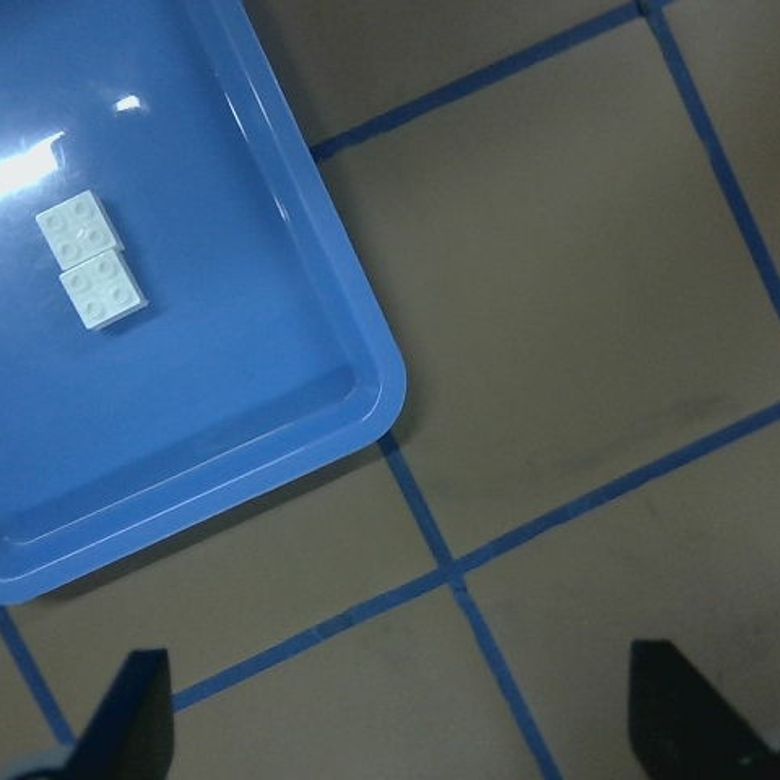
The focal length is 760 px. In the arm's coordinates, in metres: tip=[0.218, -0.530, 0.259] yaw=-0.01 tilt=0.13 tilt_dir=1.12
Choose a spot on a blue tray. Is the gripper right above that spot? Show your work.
Blue tray: at (49, 446)
Where the gripper would land: (336, 498)
Error right in the picture ≈ -0.158 m
Error up in the picture ≈ 0.033 m
Picture right, in the arm's axes = (cos(yaw), sin(yaw)) = (cos(-0.01), sin(-0.01)) = (1.000, -0.010)
Picture up, in the arm's axes = (-sin(yaw), cos(yaw)) = (0.010, 1.000)
Move = error right · picture right + error up · picture up = -0.158 · (1.000, -0.010) + 0.033 · (0.010, 1.000) = (-0.158, 0.035) m
New position = tip + move = (0.218, -0.530) + (-0.158, 0.035) = (0.060, -0.495) m
Distance to move = √((-0.158)² + 0.035²) = 0.162 m
Lined up (within 0.02 m)? 0.162 ≥ 0.02, so no
